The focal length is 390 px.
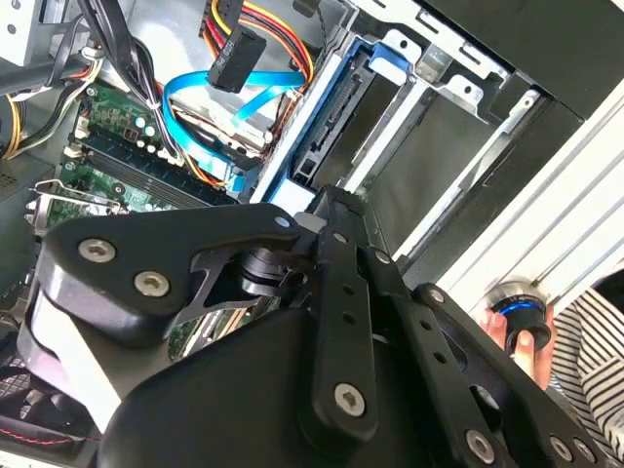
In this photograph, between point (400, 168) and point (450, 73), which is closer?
point (450, 73)

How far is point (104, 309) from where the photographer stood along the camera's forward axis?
2.54 inches

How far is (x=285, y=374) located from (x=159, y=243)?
38mm

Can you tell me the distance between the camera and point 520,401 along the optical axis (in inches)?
3.52

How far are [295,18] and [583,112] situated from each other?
217 millimetres

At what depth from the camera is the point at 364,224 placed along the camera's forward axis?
0.471 feet

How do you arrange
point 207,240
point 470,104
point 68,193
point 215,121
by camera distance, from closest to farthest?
point 207,240
point 470,104
point 215,121
point 68,193

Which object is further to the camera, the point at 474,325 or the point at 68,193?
the point at 68,193

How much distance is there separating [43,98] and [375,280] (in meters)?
0.337

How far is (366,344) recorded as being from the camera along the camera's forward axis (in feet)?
0.253

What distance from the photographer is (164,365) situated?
2.70 inches

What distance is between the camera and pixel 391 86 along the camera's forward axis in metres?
0.176

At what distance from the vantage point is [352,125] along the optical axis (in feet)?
0.608

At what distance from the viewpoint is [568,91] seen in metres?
0.157

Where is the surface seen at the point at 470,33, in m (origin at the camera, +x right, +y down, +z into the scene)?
(0.061, -0.076, 0.147)

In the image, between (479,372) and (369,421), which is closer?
(369,421)

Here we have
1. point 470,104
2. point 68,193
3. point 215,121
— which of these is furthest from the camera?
point 68,193

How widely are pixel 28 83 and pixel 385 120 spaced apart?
0.678 ft

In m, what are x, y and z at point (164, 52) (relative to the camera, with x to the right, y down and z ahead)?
(-0.117, -0.145, 0.309)

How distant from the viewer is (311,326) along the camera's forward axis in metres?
0.081

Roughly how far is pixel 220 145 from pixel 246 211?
19.2 cm

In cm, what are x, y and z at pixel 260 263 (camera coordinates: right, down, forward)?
(-1.4, 0.9, 10.9)

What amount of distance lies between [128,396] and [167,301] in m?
0.018
